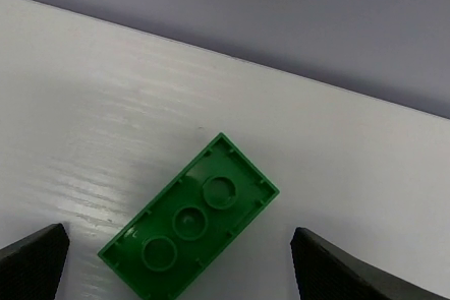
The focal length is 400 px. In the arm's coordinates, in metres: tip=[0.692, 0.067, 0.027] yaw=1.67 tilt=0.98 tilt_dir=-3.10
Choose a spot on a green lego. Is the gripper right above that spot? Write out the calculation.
Green lego: pixel (216, 196)
Going straight down, the gripper lands at: (177, 233)
Error right in the picture ≈ 0.014 m
Error up in the picture ≈ 0.014 m
Picture right, in the arm's axes = (cos(yaw), sin(yaw)) = (cos(1.67), sin(1.67)) = (-0.099, 0.995)
Picture up, in the arm's axes = (-sin(yaw), cos(yaw)) = (-0.995, -0.099)
Move = error right × picture right + error up × picture up = 0.014 × (-0.099, 0.995) + 0.014 × (-0.995, -0.099) = (-0.015, 0.013) m
Goal = tip + move = (0.692, 0.067) + (-0.015, 0.013) = (0.677, 0.080) m
Length of the move = √((-0.015)² + 0.013²) = 0.01985 m
Lined up (within 0.02 m)? 0.01985 < 0.02, so yes
